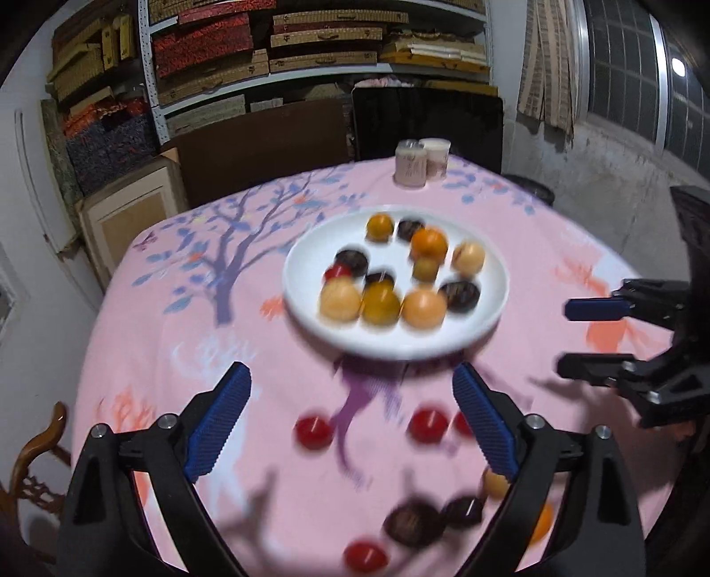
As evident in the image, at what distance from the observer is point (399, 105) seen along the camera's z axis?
1.09m

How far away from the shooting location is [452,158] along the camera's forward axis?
2.108 ft

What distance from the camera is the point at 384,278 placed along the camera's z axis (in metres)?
0.28

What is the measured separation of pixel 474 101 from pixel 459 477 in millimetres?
1704

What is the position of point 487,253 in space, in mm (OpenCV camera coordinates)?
(170, -49, 309)

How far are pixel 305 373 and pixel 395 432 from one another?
0.10 m

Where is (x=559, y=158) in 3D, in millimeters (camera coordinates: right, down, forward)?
(1203, -772, 1089)

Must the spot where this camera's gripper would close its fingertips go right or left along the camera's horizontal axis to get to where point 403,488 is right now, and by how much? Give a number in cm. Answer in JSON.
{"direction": "right", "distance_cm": 3.9}

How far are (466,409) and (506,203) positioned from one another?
0.49 metres

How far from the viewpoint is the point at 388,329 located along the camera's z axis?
261mm

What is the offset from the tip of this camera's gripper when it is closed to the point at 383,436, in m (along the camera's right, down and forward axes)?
(0.026, 0.080, 0.064)

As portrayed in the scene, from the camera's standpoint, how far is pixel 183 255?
1.314 feet

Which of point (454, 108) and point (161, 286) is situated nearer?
point (161, 286)

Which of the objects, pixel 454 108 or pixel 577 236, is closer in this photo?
pixel 577 236

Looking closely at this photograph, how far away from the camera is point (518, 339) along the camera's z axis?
246 millimetres

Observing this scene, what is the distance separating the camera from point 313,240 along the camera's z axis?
34.8 cm

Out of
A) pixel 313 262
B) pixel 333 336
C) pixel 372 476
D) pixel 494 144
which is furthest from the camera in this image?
pixel 494 144

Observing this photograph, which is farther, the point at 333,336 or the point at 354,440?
the point at 333,336

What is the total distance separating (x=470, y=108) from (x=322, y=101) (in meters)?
0.84

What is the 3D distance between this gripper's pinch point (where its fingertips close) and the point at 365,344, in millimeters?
87

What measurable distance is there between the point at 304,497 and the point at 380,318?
17.1cm

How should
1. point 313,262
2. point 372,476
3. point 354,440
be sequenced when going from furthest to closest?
point 313,262
point 354,440
point 372,476

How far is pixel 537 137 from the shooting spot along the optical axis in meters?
1.16

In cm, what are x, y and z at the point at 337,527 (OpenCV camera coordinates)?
(-1.0, 16.8, 14.1)

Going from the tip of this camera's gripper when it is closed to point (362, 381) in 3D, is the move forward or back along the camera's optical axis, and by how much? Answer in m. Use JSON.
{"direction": "forward", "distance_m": 0.102}

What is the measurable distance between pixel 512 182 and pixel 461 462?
5.344 feet

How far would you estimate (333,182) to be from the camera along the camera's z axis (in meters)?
0.56
